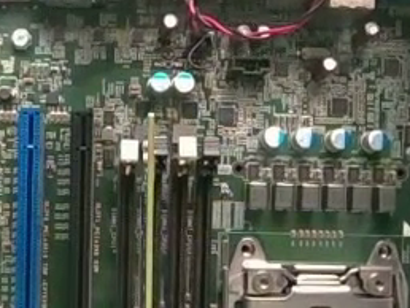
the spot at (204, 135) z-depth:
10 inches.
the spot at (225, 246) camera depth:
10 inches.
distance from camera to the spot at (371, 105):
11 inches.
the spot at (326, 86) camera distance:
11 inches.
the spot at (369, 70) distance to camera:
11 inches.
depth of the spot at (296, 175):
10 inches.
